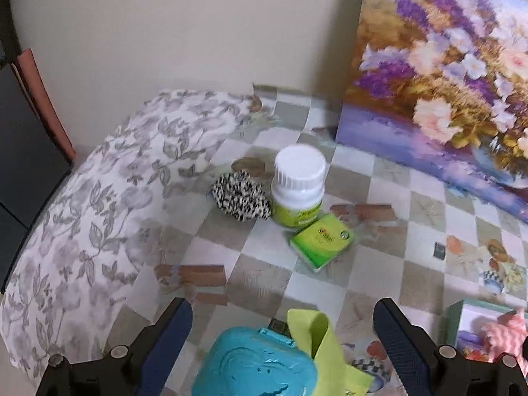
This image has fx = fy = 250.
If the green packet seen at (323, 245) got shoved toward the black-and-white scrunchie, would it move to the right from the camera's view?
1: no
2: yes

1

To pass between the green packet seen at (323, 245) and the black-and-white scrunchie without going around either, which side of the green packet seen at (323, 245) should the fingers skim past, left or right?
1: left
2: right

1

